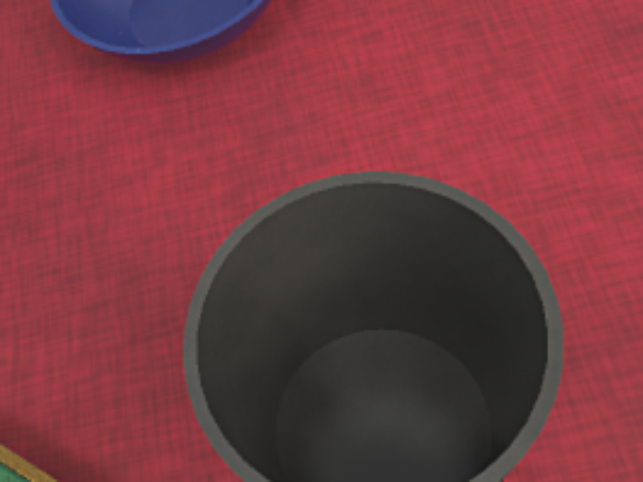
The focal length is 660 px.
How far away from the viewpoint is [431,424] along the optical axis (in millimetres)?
220

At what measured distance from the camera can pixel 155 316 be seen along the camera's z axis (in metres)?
0.256

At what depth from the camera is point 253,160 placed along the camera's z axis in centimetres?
28.6

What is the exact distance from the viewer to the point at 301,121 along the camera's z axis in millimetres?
292

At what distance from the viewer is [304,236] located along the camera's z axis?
170mm

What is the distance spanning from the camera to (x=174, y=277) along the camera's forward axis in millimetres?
264

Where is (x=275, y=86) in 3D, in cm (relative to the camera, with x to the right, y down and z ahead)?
(-2.1, -6.7, 30.3)

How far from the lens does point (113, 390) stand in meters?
0.244

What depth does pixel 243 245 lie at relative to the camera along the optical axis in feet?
0.509

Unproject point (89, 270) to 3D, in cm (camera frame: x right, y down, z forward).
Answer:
(-9.7, 1.2, 27.0)
